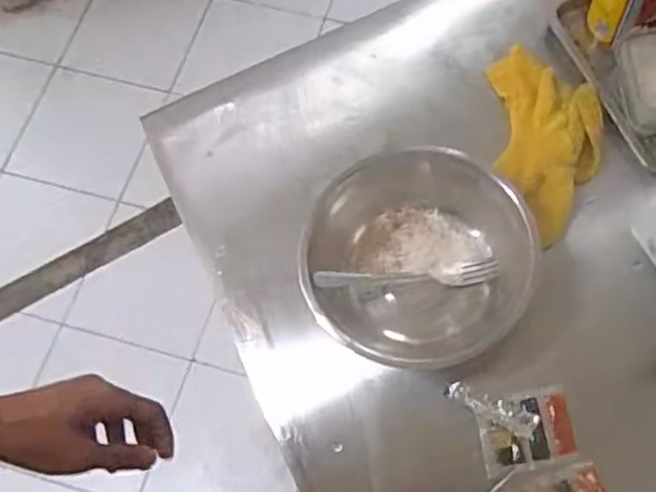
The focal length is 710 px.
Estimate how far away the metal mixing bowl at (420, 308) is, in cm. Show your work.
Edge pixels: (299, 254), (540, 254)
True size ≈ 22.7 cm
Apparent size = 540 - 299 = 241 px
Depth = focal length · true size / apparent size = 710 · 22.7 / 241 = 66.9 cm
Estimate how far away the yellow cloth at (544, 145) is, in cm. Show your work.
Edge pixels: (527, 49), (544, 247)
True size ≈ 20.6 cm
Apparent size = √((544 - 527)² + (247 - 49)²) = 199 px
Depth = focal length · true size / apparent size = 710 · 20.6 / 199 = 73.5 cm
